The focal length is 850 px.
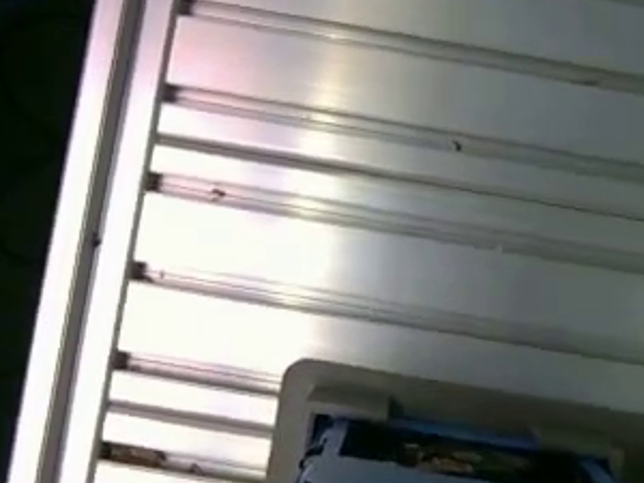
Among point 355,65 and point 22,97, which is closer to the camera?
point 355,65

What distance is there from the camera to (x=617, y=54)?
1.205 feet

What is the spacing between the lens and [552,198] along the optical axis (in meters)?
0.370

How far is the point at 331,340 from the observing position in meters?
0.379

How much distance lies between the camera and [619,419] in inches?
14.20

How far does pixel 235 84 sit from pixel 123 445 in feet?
0.550

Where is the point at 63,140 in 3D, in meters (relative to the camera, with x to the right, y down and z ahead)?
(-0.358, -0.142, 1.245)

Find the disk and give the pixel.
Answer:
[438, 473]

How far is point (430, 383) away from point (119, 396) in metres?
0.137

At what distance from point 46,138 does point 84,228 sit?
2.993ft

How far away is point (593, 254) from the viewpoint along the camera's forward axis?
14.48 inches

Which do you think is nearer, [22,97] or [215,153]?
[215,153]

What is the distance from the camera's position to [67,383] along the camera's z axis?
0.395 m

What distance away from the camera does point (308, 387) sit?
1.221ft

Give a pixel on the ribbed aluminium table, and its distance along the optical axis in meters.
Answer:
(610, 82), 0.372 meters

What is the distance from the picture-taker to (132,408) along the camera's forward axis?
0.390 metres

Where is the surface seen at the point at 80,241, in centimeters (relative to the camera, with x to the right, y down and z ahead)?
(-10.4, 0.0, 38.9)

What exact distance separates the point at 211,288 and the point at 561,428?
16.5 cm
